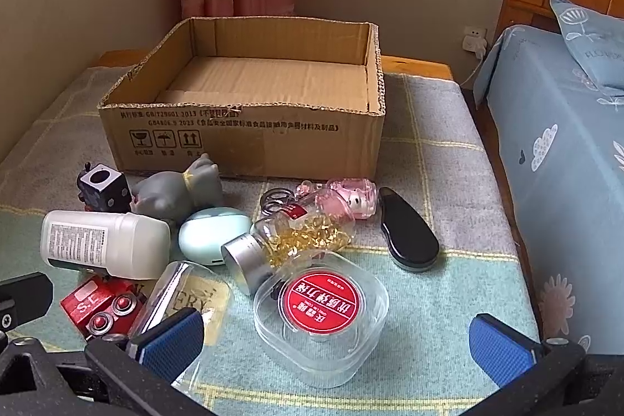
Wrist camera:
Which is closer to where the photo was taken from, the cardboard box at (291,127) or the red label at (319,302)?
the red label

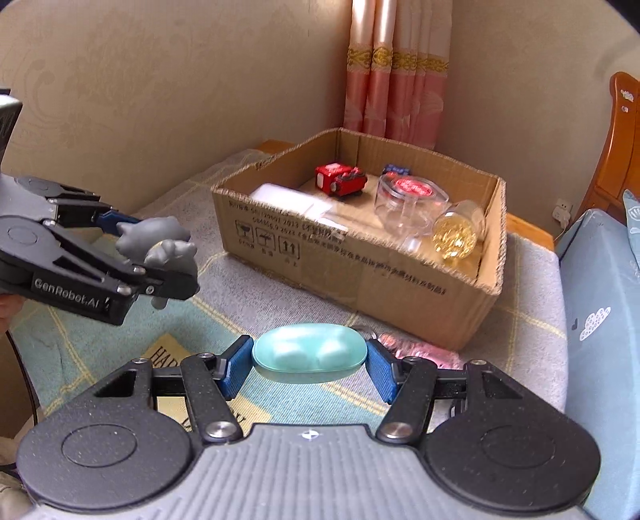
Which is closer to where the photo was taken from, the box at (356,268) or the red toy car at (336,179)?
the box

